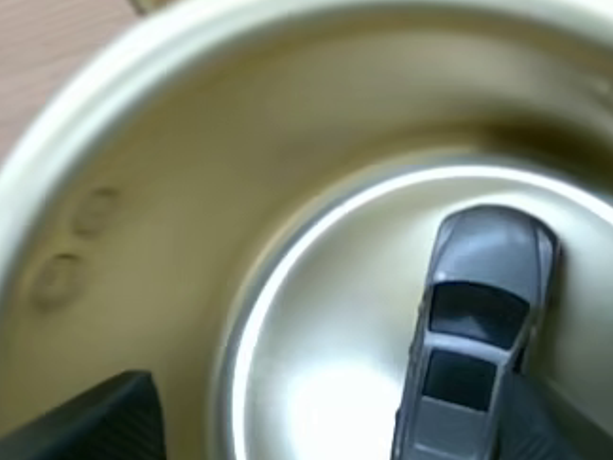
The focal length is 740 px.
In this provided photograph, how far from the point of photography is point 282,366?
172mm

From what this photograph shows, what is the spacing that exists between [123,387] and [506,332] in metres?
0.066

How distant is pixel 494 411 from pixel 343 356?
0.043m

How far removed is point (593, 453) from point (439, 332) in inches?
2.03

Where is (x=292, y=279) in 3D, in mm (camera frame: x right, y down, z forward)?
(-3, 11, 170)

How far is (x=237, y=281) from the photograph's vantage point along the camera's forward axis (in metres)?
0.171

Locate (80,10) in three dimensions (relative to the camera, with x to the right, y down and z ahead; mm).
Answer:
(-65, -64, 221)

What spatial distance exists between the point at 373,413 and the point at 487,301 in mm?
42

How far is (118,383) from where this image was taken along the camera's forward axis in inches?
4.67

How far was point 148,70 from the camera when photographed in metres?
0.125

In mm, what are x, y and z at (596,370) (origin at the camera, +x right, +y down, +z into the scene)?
(57, 28, 140)

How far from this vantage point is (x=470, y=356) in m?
0.134

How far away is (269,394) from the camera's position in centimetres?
17.4

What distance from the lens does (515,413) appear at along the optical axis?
0.114m

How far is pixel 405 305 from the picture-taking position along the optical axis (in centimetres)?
15.8

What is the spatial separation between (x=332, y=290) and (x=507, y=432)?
59 mm

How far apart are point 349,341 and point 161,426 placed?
0.167 feet

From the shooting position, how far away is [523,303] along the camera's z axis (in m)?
0.134
